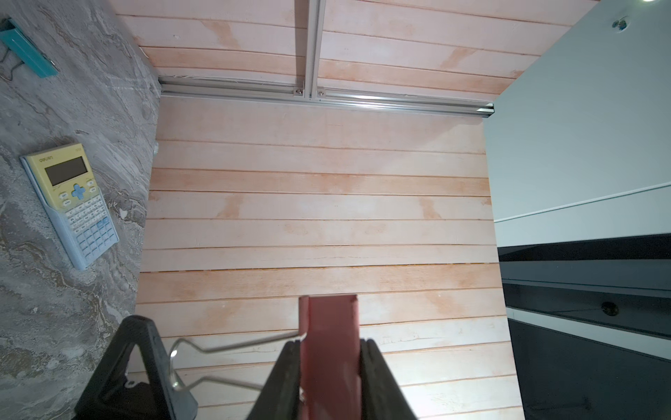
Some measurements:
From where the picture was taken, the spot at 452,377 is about 24 inches away.
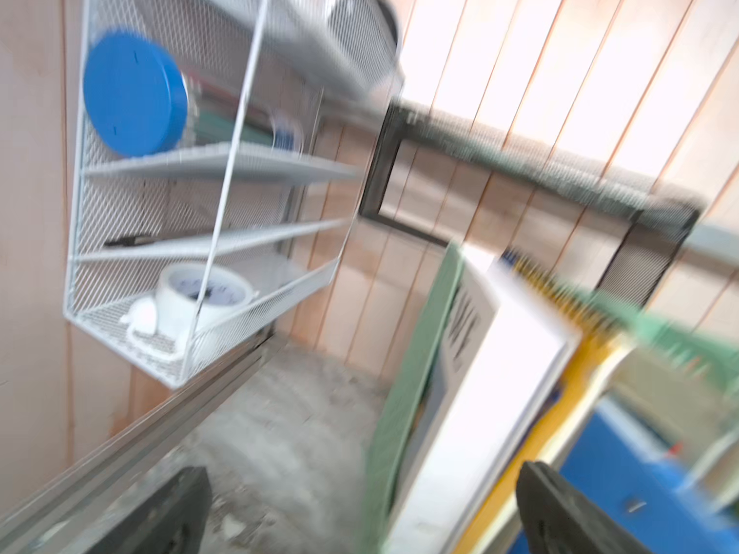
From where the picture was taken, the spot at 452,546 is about 9 inches away.
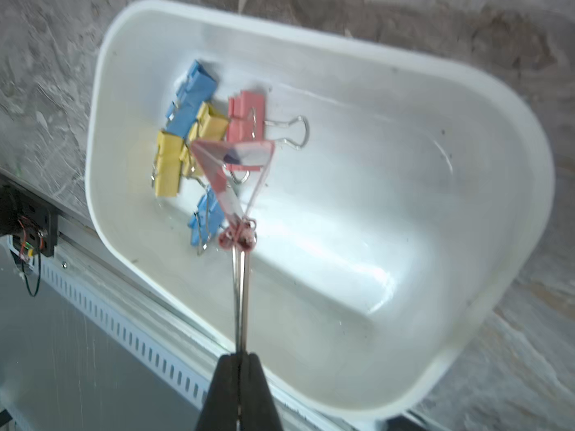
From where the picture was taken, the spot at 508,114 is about 4 inches away.
